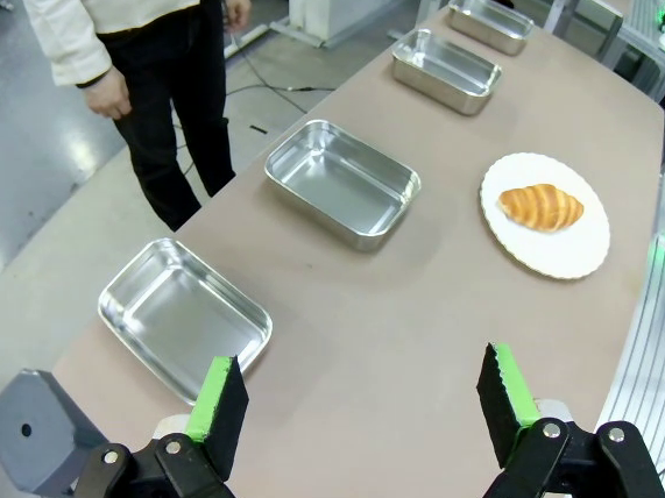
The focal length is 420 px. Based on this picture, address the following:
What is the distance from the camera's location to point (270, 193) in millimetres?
574

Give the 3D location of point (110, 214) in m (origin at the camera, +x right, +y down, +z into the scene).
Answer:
(-0.929, -0.144, 1.597)

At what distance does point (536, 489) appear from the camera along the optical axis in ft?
0.231

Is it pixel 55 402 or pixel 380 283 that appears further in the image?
pixel 55 402

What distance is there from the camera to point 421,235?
1.831 ft

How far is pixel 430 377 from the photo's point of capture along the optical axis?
1.525ft

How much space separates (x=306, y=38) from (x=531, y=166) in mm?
1881

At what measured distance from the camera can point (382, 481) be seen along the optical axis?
0.405m

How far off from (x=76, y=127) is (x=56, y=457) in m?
1.694

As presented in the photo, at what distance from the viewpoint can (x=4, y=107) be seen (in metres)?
1.899

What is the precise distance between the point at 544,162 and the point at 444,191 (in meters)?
0.196

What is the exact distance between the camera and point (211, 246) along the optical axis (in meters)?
0.528

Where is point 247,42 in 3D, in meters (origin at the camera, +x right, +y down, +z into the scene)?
(-0.470, -1.146, 2.122)

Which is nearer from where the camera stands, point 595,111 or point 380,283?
point 380,283

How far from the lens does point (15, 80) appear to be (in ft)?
6.635

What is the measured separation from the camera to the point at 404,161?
62.1cm

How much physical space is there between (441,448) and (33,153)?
2223 millimetres

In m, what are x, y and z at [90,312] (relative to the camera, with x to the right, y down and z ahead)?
(-0.911, 0.238, 1.400)

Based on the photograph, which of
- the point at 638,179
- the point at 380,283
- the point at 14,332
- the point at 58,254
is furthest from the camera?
the point at 58,254

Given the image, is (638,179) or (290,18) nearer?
(638,179)

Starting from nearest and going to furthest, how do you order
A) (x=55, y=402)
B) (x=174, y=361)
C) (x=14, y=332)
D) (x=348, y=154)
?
(x=174, y=361), (x=348, y=154), (x=55, y=402), (x=14, y=332)

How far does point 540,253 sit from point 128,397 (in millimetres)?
566

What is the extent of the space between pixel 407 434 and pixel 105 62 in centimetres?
76.9
